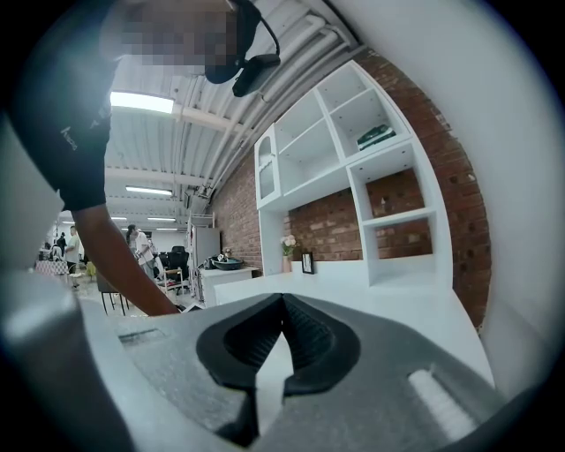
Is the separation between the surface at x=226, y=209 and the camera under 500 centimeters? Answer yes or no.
Yes.
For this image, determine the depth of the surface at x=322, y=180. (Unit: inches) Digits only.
25.6
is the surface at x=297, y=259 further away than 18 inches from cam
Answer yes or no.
Yes.
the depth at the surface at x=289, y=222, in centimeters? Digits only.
123.4
